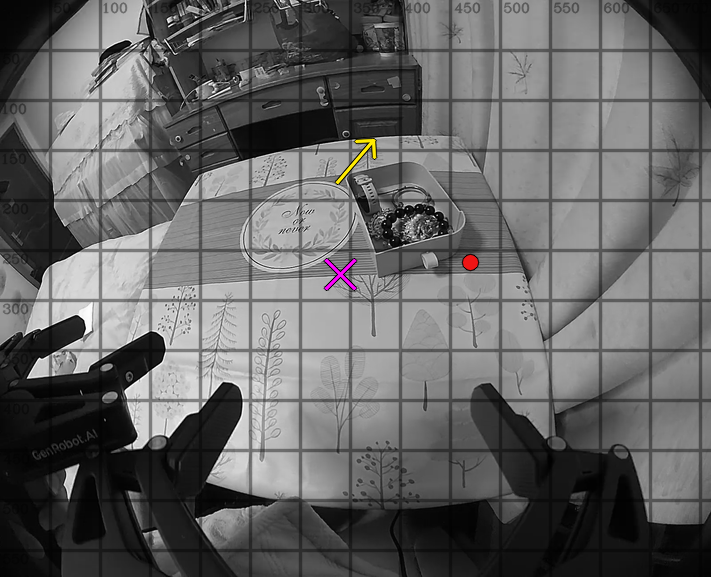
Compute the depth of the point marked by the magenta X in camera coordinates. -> approx. 36.3 cm
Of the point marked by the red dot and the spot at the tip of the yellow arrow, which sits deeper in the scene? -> the spot at the tip of the yellow arrow
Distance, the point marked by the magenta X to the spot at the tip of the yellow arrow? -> approx. 35.8 cm
